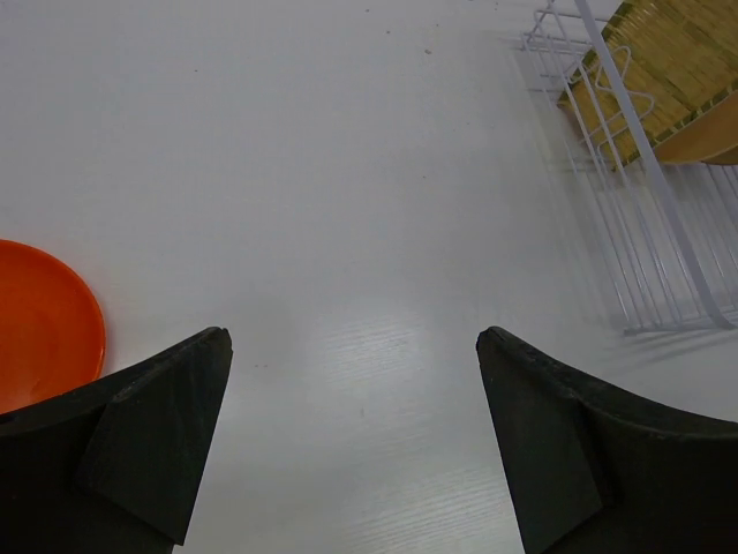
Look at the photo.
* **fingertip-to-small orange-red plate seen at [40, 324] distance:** 255 mm
